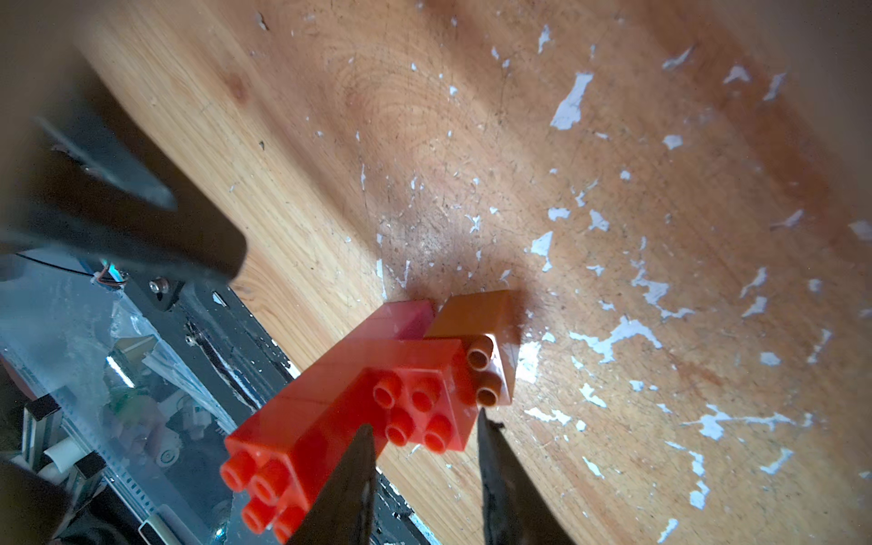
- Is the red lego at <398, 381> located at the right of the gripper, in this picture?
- nope
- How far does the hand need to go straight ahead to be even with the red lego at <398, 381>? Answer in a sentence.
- The fingertips would draw even with the red lego at <398, 381> after a forward move of 1.8 cm.
